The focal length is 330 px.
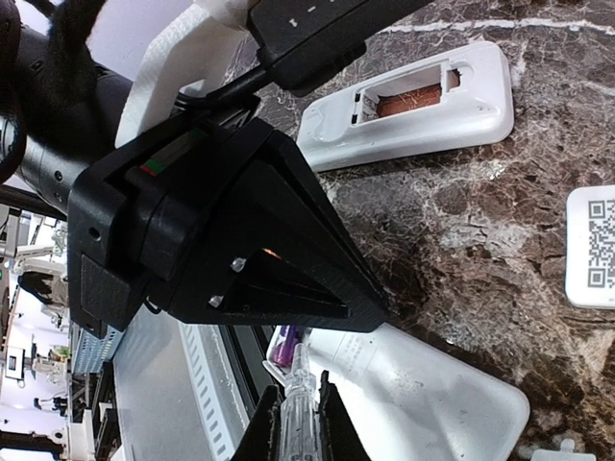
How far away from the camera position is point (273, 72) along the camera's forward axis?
7.0 centimetres

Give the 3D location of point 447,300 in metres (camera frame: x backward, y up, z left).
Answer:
(-0.122, -0.028, -0.060)

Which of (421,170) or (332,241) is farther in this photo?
(421,170)

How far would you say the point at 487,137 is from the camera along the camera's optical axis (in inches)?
4.40

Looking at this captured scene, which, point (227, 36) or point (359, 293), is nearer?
point (227, 36)

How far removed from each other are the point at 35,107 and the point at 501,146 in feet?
0.572

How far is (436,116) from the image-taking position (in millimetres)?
122

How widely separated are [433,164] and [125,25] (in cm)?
55.1

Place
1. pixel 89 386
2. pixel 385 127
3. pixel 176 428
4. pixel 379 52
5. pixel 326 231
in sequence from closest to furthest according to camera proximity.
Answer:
1. pixel 326 231
2. pixel 385 127
3. pixel 379 52
4. pixel 176 428
5. pixel 89 386

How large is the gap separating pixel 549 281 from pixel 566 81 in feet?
0.269

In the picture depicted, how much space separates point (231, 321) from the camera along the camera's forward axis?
0.115 metres

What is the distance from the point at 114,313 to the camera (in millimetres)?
77

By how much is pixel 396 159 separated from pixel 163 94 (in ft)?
0.393

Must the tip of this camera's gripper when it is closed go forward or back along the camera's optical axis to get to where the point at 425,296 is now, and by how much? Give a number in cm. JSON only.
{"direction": "forward", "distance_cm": 3.6}

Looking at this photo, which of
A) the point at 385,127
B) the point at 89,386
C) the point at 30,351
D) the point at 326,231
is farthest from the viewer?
the point at 30,351

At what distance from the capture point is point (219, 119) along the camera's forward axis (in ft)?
0.345

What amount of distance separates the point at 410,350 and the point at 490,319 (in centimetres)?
3.3

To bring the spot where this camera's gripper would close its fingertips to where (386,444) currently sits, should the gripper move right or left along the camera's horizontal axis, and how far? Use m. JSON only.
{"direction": "right", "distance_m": 0.034}

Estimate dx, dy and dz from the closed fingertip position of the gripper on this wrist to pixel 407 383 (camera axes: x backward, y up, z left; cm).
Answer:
(-1.6, -0.5, -4.0)

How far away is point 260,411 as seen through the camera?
0.075m

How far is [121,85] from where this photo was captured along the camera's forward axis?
0.094 meters

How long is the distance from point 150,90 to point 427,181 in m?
0.121

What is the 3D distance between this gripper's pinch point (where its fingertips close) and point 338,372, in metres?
0.045

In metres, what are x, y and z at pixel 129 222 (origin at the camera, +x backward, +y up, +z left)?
(-0.064, 0.002, 0.036)

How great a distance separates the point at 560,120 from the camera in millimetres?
96

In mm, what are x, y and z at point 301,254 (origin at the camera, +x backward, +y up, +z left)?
(-97, -7, -1)

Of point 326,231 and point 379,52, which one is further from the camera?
point 379,52
